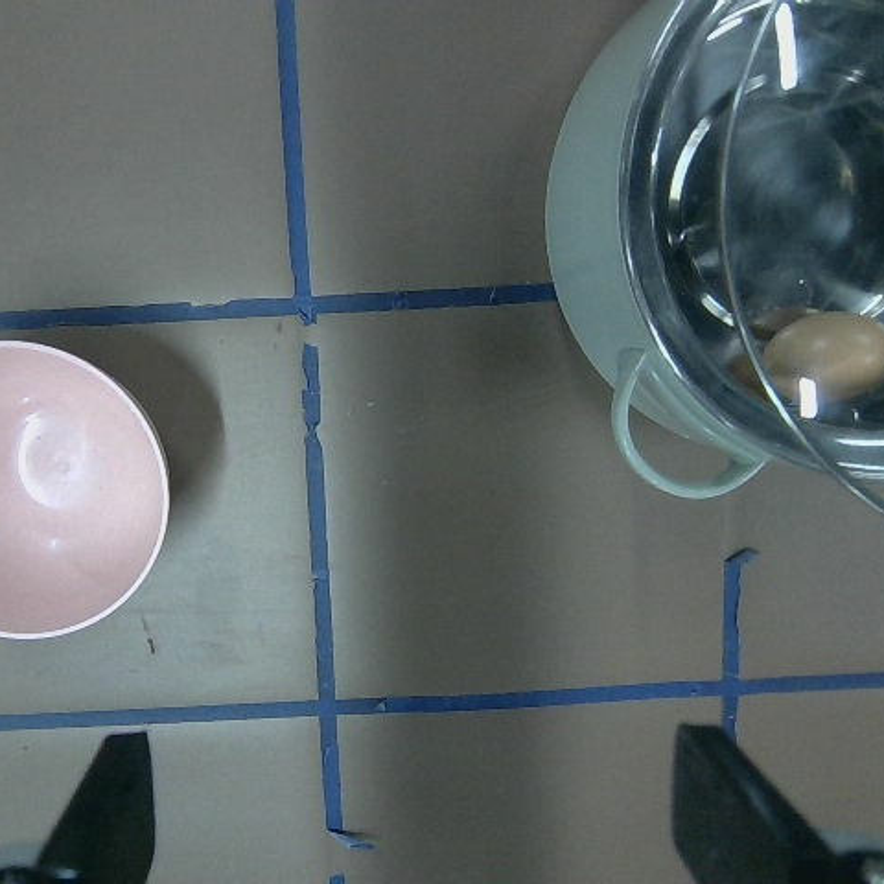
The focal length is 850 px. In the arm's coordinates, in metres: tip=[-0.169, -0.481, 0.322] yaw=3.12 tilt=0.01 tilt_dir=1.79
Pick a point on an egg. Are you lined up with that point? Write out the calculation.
Egg: pixel (844, 350)
Spot straight below the gripper: (365, 477)
Offset right in the image ≈ 0.200 m
Offset up in the image ≈ 0.069 m
Image right, in the arm's axes = (cos(yaw), sin(yaw)) = (cos(3.12), sin(3.12)) = (-1.000, 0.022)
Image up, in the arm's axes = (-sin(yaw), cos(yaw)) = (-0.022, -1.000)
Move = offset right × image right + offset up × image up = 0.200 × (-1.000, 0.022) + 0.069 × (-0.022, -1.000) = (-0.202, -0.065) m
Target = tip + move = (-0.169, -0.481) + (-0.202, -0.065) = (-0.371, -0.546) m
Length of the move = √((-0.202)² + (-0.065)²) = 0.212 m
Lined up (within 0.02 m)? 0.212 ≥ 0.02, so no
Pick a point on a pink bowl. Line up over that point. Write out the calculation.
Pink bowl: pixel (17, 468)
Spot straight below the gripper: (365, 477)
Offset right in the image ≈ -0.193 m
Offset up in the image ≈ 0.010 m
Image right, in the arm's axes = (cos(yaw), sin(yaw)) = (cos(3.12), sin(3.12)) = (-1.000, 0.022)
Image up, in the arm's axes = (-sin(yaw), cos(yaw)) = (-0.022, -1.000)
Move = offset right × image right + offset up × image up = -0.193 × (-1.000, 0.022) + 0.010 × (-0.022, -1.000) = (0.193, -0.014) m
Target = tip + move = (-0.169, -0.481) + (0.193, -0.014) = (0.024, -0.495) m
Length of the move = √(0.193² + (-0.014)²) = 0.194 m
Already lined up (within 0.02 m)? 0.194 ≥ 0.02, so no
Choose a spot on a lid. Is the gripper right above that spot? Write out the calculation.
Lid: pixel (820, 170)
Spot straight below the gripper: (365, 477)
Offset right in the image ≈ 0.223 m
Offset up in the image ≈ 0.156 m
Image right, in the arm's axes = (cos(yaw), sin(yaw)) = (cos(3.12), sin(3.12)) = (-1.000, 0.022)
Image up, in the arm's axes = (-sin(yaw), cos(yaw)) = (-0.022, -1.000)
Move = offset right × image right + offset up × image up = 0.223 × (-1.000, 0.022) + 0.156 × (-0.022, -1.000) = (-0.226, -0.151) m
Target = tip + move = (-0.169, -0.481) + (-0.226, -0.151) = (-0.395, -0.632) m
Length of the move = √((-0.226)² + (-0.151)²) = 0.272 m
Lined up (within 0.02 m)? 0.272 ≥ 0.02, so no
